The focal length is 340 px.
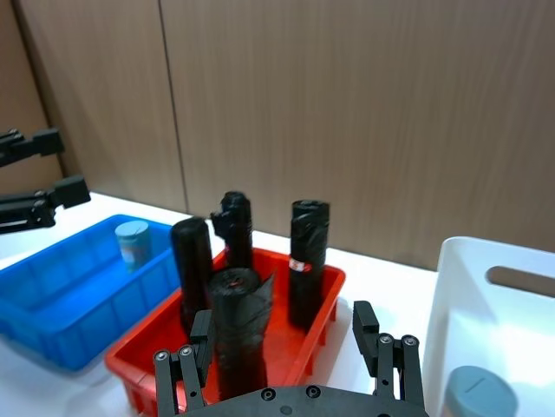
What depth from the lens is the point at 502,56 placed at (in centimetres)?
40.9

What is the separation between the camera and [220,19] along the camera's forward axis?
55.1cm

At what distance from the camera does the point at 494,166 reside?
0.460 metres

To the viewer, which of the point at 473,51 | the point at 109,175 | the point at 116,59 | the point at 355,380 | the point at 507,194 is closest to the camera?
the point at 355,380

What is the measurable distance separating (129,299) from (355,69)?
1.445ft

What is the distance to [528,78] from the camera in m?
0.407

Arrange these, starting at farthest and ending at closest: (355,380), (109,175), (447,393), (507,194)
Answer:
(109,175) > (507,194) > (355,380) > (447,393)

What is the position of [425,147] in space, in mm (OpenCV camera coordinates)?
(215, -89, 490)

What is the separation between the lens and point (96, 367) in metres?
0.392

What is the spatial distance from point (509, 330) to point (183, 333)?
40.7 centimetres

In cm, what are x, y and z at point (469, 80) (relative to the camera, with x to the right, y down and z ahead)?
(24.8, -16.5, 43.4)

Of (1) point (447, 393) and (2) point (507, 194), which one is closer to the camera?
(1) point (447, 393)

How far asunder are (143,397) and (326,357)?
20.4 centimetres

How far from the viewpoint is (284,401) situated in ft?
0.344

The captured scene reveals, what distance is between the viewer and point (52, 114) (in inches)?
32.00

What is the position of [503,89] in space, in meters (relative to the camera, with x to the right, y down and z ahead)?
(0.284, -0.148, 0.422)

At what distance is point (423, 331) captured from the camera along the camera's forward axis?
1.452ft

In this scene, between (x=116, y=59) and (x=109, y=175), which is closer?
(x=116, y=59)

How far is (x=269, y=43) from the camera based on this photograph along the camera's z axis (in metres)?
0.531

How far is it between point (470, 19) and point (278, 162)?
0.338 m

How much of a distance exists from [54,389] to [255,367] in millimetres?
242

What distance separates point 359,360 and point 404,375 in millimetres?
306

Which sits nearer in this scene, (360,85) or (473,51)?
(473,51)
